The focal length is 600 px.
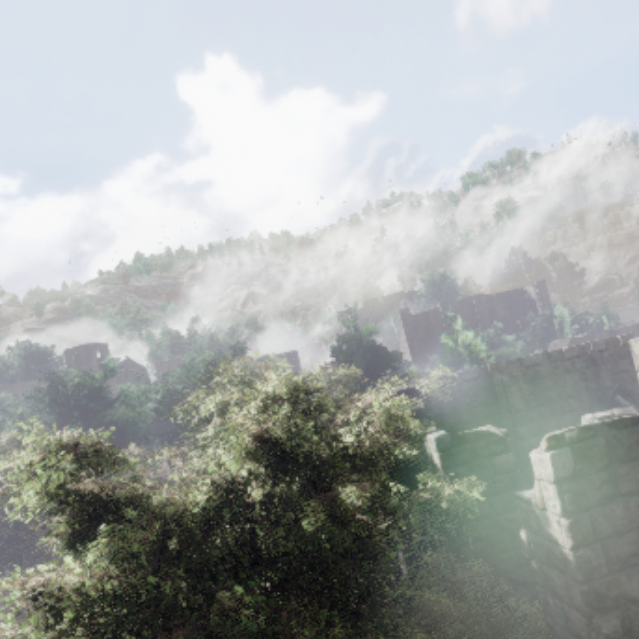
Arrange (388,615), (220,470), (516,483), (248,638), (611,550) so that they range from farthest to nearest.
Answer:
(516,483)
(220,470)
(388,615)
(248,638)
(611,550)

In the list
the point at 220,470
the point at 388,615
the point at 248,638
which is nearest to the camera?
the point at 248,638

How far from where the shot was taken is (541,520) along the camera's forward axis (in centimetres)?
614

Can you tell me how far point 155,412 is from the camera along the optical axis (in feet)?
166

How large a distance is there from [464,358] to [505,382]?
730 centimetres

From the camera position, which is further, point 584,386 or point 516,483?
point 584,386

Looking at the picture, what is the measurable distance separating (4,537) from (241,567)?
2039cm

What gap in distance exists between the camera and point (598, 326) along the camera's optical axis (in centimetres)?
6491

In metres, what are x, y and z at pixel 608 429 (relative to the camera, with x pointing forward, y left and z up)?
(5.70, -2.97, -1.15)

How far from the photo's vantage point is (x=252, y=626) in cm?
542

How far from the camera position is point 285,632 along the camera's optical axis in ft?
20.5

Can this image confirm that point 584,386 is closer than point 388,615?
No

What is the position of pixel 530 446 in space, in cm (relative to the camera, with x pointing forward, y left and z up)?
(1990, -745, -451)

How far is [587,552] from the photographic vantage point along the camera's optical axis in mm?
5509

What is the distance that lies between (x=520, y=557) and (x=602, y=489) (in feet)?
16.5

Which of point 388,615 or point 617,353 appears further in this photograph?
point 617,353

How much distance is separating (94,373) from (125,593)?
43.5 m

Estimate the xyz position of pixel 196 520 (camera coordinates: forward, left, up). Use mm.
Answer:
(6968, 1318, -2298)

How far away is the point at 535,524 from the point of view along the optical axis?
6319 mm

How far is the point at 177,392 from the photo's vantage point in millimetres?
51245

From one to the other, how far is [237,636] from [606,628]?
3.55m

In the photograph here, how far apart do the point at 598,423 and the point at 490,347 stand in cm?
5841

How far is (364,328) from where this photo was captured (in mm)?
37271
